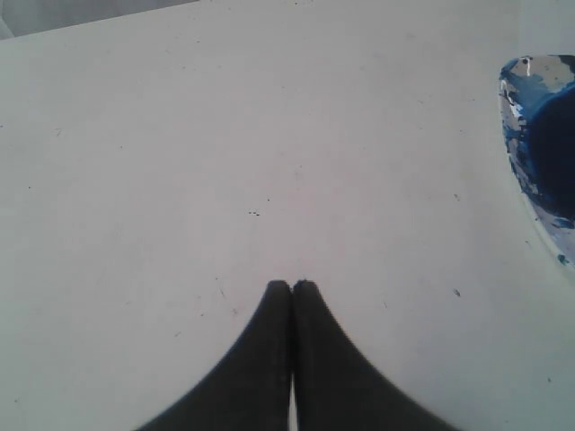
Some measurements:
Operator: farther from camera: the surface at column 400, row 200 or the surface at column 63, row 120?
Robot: The surface at column 63, row 120
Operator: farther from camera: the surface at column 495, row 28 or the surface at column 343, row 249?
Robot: The surface at column 495, row 28
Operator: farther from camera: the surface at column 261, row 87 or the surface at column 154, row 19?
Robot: The surface at column 154, row 19
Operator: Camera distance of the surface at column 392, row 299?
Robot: 25.1 cm
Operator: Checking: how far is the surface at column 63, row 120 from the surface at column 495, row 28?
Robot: 44.8 cm
